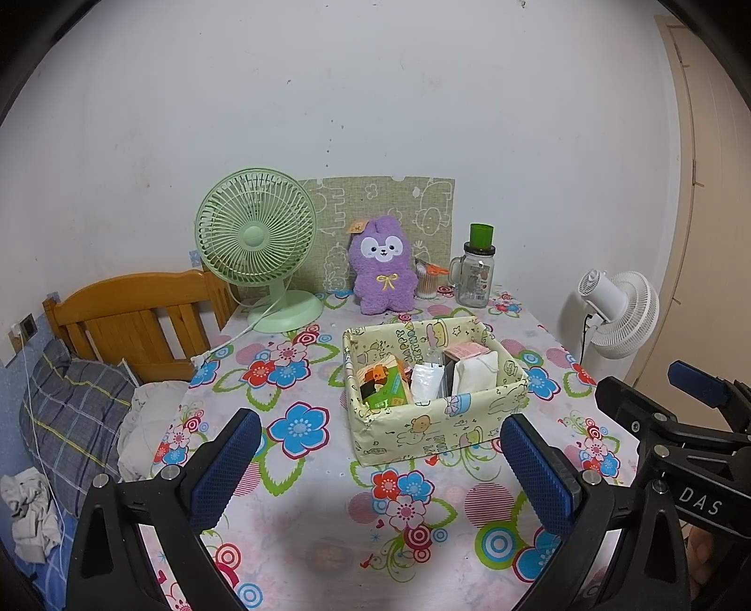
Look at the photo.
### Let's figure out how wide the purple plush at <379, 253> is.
12.2 cm

